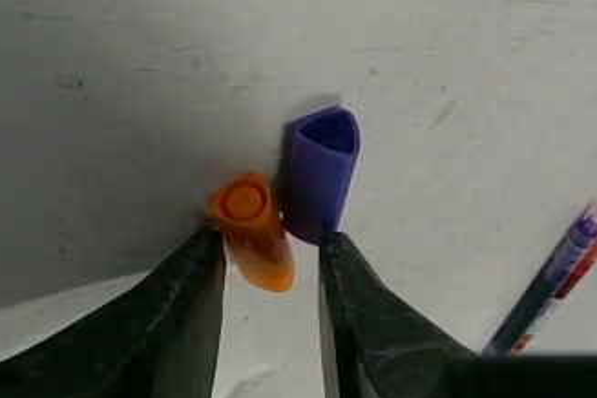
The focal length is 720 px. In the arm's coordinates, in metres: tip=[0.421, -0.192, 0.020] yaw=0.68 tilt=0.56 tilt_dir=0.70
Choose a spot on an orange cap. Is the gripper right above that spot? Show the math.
Orange cap: at (243, 209)
Going straight down, the gripper lands at: (267, 246)
Error right in the picture ≈ -0.004 m
Error up in the picture ≈ 0.013 m
Picture right, in the arm's axes = (cos(yaw), sin(yaw)) = (cos(0.68), sin(0.68)) = (0.778, 0.629)
Picture up, in the arm's axes = (-sin(yaw), cos(yaw)) = (-0.629, 0.778)
Move = error right · picture right + error up · picture up = -0.004 · (0.778, 0.629) + 0.013 · (-0.629, 0.778) = (-0.011, 0.008) m
Target = tip + move = (0.421, -0.192) + (-0.011, 0.008) = (0.410, -0.184) m
Length of the move = √((-0.011)² + 0.008²) = 0.014 m
Lined up (within 0.02 m)? 0.014 < 0.02, so yes
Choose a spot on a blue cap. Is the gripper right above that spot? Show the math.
Blue cap: at (325, 139)
Going straight down, the gripper lands at: (267, 246)
Error right in the picture ≈ 0.016 m
Error up in the picture ≈ 0.021 m
Picture right, in the arm's axes = (cos(yaw), sin(yaw)) = (cos(0.68), sin(0.68)) = (0.778, 0.629)
Picture up, in the arm's axes = (-sin(yaw), cos(yaw)) = (-0.629, 0.778)
Move = error right · picture right + error up · picture up = 0.016 · (0.778, 0.629) + 0.021 · (-0.629, 0.778) = (-0.001, 0.026) m
Target = tip + move = (0.421, -0.192) + (-0.001, 0.026) = (0.420, -0.166) m
Length of the move = √((-0.001)² + 0.026²) = 0.026 m
Lined up (within 0.02 m)? 0.026 ≥ 0.02, so no
